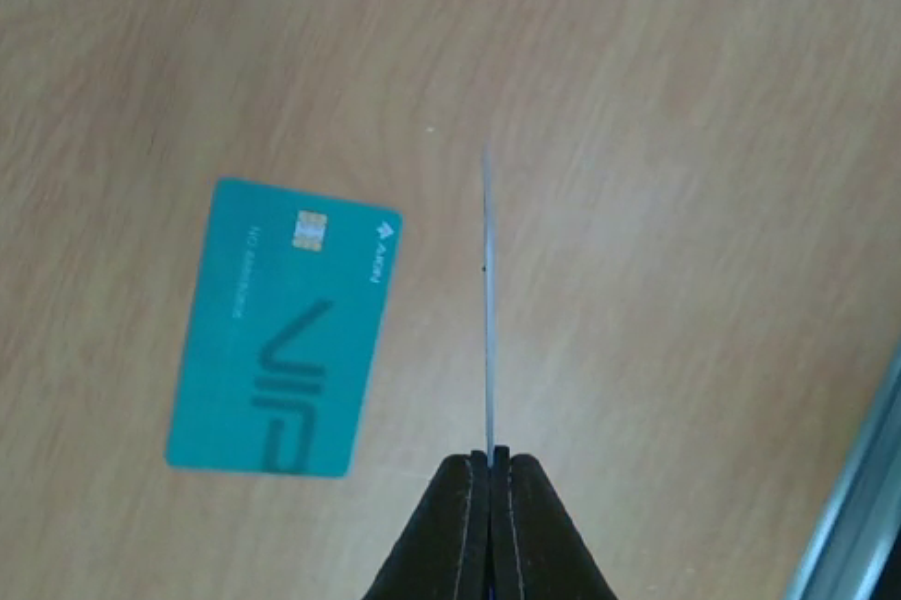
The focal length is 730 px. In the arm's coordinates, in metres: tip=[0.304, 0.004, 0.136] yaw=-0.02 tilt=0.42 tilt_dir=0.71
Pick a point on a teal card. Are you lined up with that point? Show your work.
Teal card: pixel (296, 266)
Spot straight below the gripper: (354, 282)
Offset right in the picture ≈ -0.016 m
Offset up in the picture ≈ 0.007 m
Picture right, in the arm's axes = (cos(yaw), sin(yaw)) = (cos(-0.02), sin(-0.02)) = (1.000, -0.020)
Picture up, in the arm's axes = (-sin(yaw), cos(yaw)) = (0.020, 1.000)
Move = offset right × picture right + offset up × picture up = -0.016 × (1.000, -0.020) + 0.007 × (0.020, 1.000) = (-0.016, 0.007) m
New position = tip + move = (0.304, 0.004) + (-0.016, 0.007) = (0.288, 0.011) m
Distance to move = √((-0.016)² + 0.007²) = 0.017 m
Lined up (within 0.02 m)? 0.017 < 0.02, so yes
